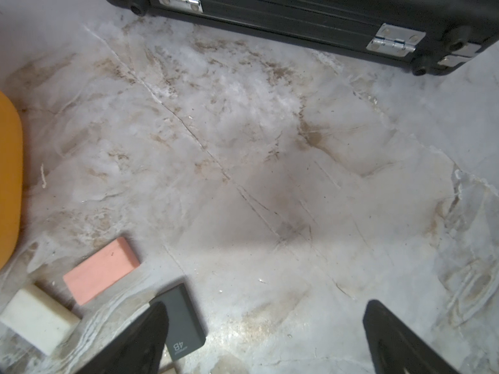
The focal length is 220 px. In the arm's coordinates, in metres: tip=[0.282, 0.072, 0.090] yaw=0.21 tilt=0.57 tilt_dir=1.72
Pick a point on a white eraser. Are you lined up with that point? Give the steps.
White eraser: pixel (43, 322)
Spot straight below the gripper: (264, 269)
Offset right in the picture: about -0.155 m
Offset up in the picture: about -0.031 m
Picture right, in the arm's axes = (cos(yaw), sin(yaw)) = (cos(0.21), sin(0.21)) = (0.978, 0.208)
Picture up, in the arm's axes = (-sin(yaw), cos(yaw)) = (-0.208, 0.978)
Move = offset right * picture right + offset up * picture up = -0.155 * (0.978, 0.208) + (-0.031) * (-0.208, 0.978) = (-0.145, -0.063) m
New position = tip + move = (0.282, 0.072) + (-0.145, -0.063) = (0.137, 0.009) m
Distance to move = sqrt((-0.145)^2 + (-0.063)^2) = 0.158 m
Lined up (within 0.02 m)? 0.158 >= 0.02, so no
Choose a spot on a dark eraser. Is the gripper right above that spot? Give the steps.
Dark eraser: pixel (185, 339)
Spot straight below the gripper: (264, 269)
Offset right in the picture: about -0.057 m
Offset up in the picture: about -0.044 m
Picture right, in the arm's axes = (cos(yaw), sin(yaw)) = (cos(0.21), sin(0.21)) = (0.978, 0.208)
Picture up, in the arm's axes = (-sin(yaw), cos(yaw)) = (-0.208, 0.978)
Move = offset right * picture right + offset up * picture up = -0.057 * (0.978, 0.208) + (-0.044) * (-0.208, 0.978) = (-0.047, -0.055) m
New position = tip + move = (0.282, 0.072) + (-0.047, -0.055) = (0.235, 0.017) m
Distance to move = sqrt((-0.047)^2 + (-0.055)^2) = 0.072 m
Lined up (within 0.02 m)? 0.072 >= 0.02, so no
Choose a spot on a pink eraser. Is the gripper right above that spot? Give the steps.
Pink eraser: pixel (113, 262)
Spot straight below the gripper: (264, 269)
Offset right in the picture: about -0.111 m
Offset up in the picture: about 0.007 m
Picture right, in the arm's axes = (cos(yaw), sin(yaw)) = (cos(0.21), sin(0.21)) = (0.978, 0.208)
Picture up, in the arm's axes = (-sin(yaw), cos(yaw)) = (-0.208, 0.978)
Move = offset right * picture right + offset up * picture up = -0.111 * (0.978, 0.208) + 0.007 * (-0.208, 0.978) = (-0.110, -0.016) m
New position = tip + move = (0.282, 0.072) + (-0.110, -0.016) = (0.172, 0.056) m
Distance to move = sqrt((-0.110)^2 + (-0.016)^2) = 0.111 m
Lined up (within 0.02 m)? 0.111 >= 0.02, so no
